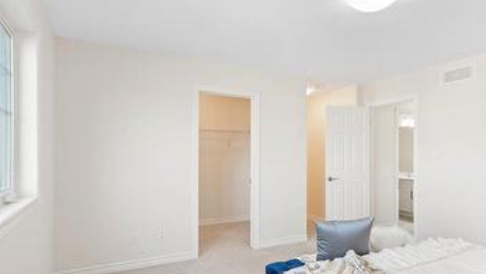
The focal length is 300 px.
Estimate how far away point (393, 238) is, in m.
2.73
